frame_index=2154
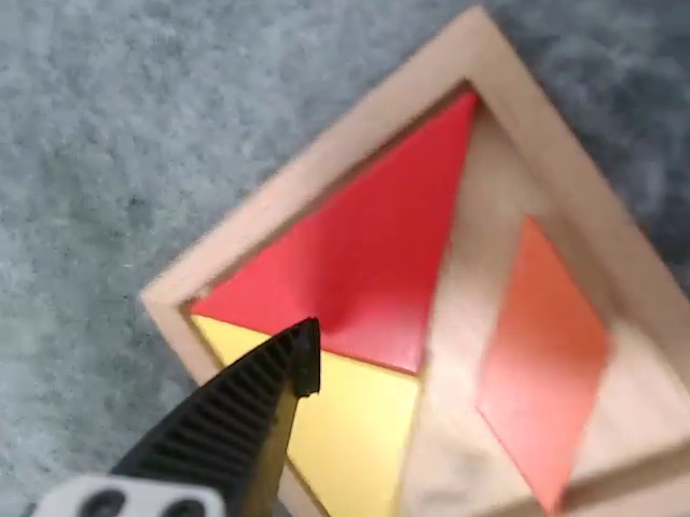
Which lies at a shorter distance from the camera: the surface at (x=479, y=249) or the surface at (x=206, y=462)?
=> The surface at (x=206, y=462).
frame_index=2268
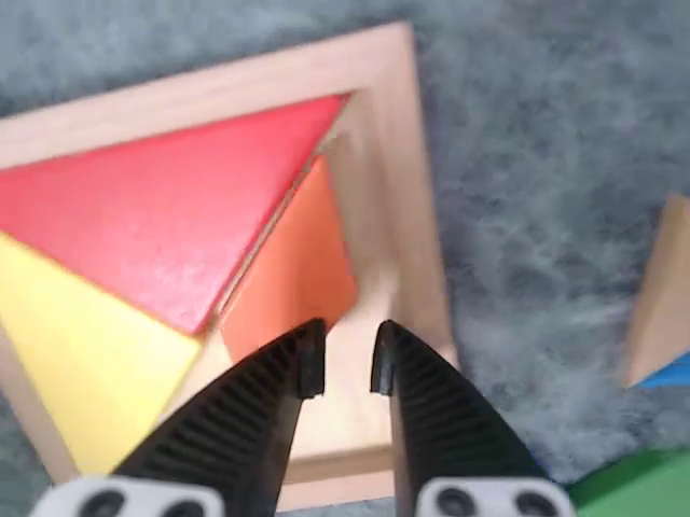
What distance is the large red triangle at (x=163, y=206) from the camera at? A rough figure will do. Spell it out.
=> Twelve centimetres.
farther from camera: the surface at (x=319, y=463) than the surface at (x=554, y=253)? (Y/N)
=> Y.
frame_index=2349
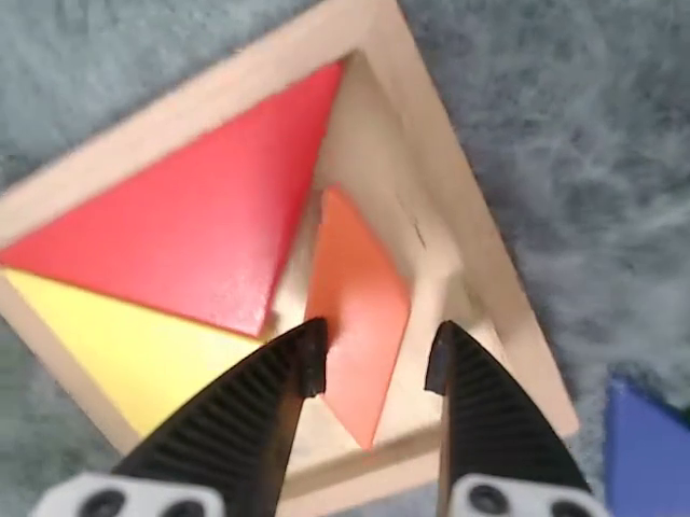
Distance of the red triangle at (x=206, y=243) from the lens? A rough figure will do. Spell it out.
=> Twelve centimetres.
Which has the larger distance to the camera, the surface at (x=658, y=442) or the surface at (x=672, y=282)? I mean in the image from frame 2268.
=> The surface at (x=658, y=442).
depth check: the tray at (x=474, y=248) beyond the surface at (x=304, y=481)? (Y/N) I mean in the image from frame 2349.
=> N.
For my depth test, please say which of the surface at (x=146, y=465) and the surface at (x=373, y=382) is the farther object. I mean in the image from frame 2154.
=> The surface at (x=373, y=382).
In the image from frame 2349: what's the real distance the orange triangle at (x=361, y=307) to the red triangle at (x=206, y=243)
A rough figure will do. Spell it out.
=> Four centimetres.
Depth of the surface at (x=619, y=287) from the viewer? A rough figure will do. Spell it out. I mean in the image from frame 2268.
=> Twelve centimetres.
